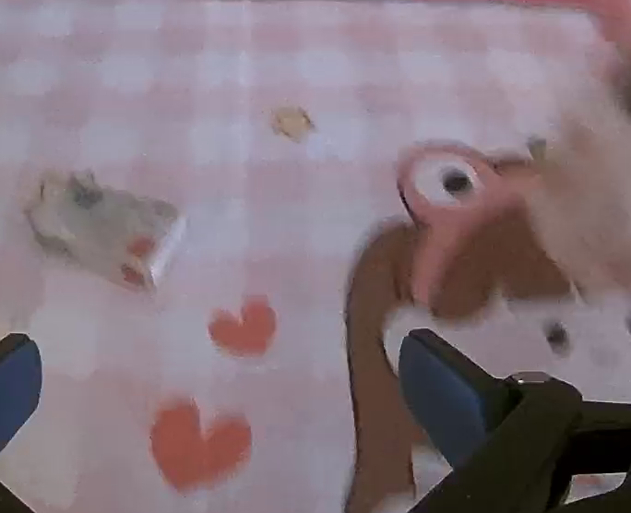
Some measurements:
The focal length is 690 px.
**how much behind the spot at column 296, row 263 is the small star-shaped scrap at column 293, row 122
In m, please.**
About 0.049 metres

**i need the depth for the small crumpled packet at column 107, row 228
In m, please.**
About 0.261 metres

**Figure out whether the mat at column 222, row 94 or the spot at column 516, row 351 is nearer the camera.**
The spot at column 516, row 351

**Tell me the distance from the camera to the spot at column 534, row 472. In m, please.**
About 0.078 metres

